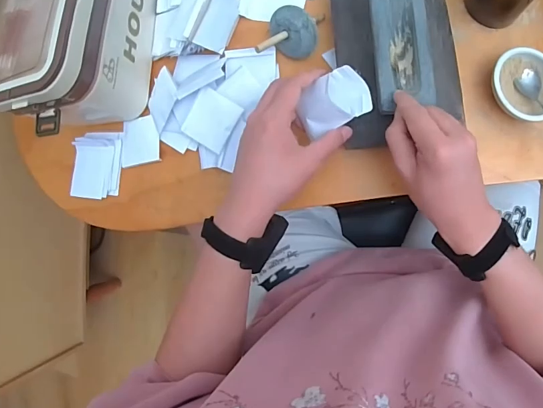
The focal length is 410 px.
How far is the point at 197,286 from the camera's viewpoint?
0.419 metres

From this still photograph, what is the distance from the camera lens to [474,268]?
36.5 cm

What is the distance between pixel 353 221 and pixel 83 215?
44.4 centimetres

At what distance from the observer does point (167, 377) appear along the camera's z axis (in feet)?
1.308

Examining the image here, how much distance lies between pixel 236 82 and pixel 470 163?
305 millimetres

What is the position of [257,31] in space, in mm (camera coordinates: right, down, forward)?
(-27, -242, 543)

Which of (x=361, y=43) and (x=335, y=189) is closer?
(x=361, y=43)

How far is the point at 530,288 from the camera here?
0.337 meters

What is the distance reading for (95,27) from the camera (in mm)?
399

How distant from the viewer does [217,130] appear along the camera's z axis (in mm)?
509

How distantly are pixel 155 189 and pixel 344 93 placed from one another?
11.35 inches

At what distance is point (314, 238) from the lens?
0.635 meters

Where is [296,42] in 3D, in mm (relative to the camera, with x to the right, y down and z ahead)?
(25, -197, 474)

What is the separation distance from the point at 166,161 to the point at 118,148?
77mm

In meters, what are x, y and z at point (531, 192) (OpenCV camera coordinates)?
(0.393, -0.026, 0.536)

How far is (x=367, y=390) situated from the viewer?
283mm

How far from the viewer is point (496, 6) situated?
1.344 ft

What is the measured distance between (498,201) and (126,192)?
1.739ft

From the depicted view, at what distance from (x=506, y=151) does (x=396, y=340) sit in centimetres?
28.9
